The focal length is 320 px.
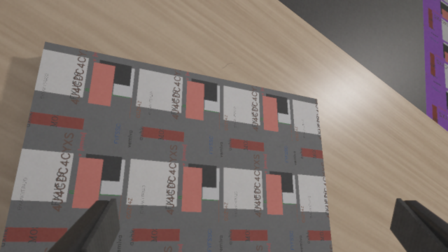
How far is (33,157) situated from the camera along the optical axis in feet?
0.495

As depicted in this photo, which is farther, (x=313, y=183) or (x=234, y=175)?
(x=313, y=183)

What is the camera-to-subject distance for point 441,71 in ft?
6.726

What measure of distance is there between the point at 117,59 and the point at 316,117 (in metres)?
0.142

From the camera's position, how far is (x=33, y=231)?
14.2 centimetres

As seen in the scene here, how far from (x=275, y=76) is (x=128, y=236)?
0.153 meters

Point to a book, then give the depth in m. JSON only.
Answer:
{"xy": [168, 160], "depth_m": 0.178}

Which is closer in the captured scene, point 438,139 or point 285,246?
point 285,246

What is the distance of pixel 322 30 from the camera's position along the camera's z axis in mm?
284

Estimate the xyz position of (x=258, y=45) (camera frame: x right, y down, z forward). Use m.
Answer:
(0.026, -0.062, 0.245)

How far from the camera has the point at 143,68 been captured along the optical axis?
188 millimetres

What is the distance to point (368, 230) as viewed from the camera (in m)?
0.236

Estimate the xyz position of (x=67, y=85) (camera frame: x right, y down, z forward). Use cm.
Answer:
(-8.2, -2.1, 16.7)

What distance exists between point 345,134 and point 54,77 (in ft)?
0.683

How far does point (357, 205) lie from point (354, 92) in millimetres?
96

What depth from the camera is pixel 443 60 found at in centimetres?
210.2

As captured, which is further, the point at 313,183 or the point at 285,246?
the point at 313,183

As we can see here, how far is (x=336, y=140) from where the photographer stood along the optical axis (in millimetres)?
250
